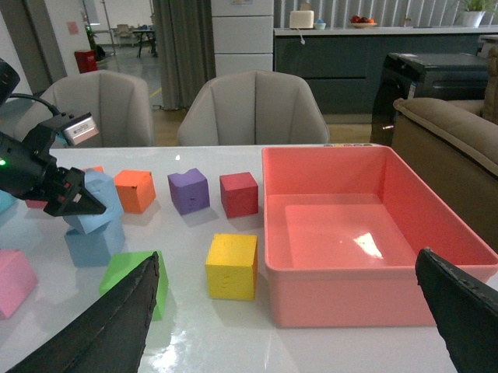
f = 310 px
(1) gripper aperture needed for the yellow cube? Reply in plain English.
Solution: To grasp the yellow cube, the gripper must open about 6.4 cm.
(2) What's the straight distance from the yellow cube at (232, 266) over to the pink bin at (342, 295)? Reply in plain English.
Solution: Between the yellow cube and the pink bin, the distance is 13.1 cm.
